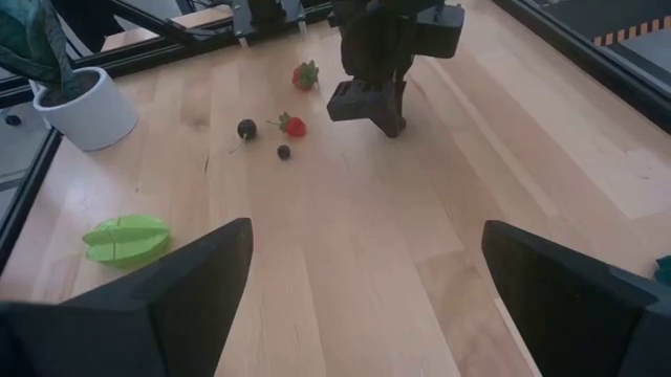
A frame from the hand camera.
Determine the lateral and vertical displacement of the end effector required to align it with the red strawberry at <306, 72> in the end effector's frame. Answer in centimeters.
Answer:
5.2 to the left; 4.0 up
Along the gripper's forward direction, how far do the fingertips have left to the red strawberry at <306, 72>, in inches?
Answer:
15.7
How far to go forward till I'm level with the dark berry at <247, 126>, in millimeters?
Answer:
332
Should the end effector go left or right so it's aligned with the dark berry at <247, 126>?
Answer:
left
